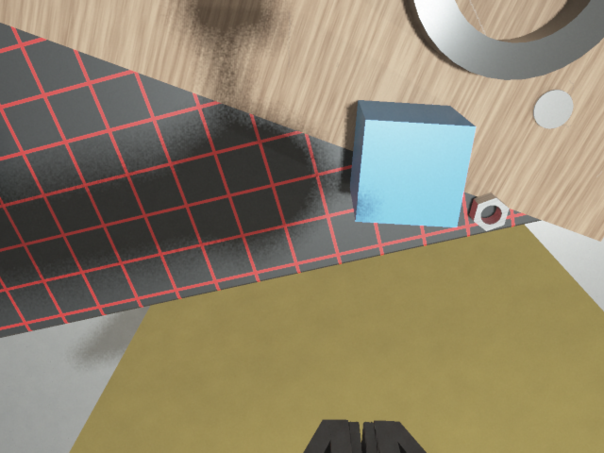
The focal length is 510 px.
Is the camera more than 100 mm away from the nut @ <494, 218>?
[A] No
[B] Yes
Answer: B
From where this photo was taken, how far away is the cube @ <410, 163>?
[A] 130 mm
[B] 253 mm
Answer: B
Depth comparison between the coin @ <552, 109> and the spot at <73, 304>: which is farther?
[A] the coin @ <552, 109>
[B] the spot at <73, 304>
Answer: B
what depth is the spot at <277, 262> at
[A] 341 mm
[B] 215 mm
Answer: A
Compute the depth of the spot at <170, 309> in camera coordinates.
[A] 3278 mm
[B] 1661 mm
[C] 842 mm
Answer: C
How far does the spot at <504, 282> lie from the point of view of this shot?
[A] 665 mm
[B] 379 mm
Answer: A
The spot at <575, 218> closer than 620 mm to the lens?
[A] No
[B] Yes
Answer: B
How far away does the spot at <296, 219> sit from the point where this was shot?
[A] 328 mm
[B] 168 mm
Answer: A
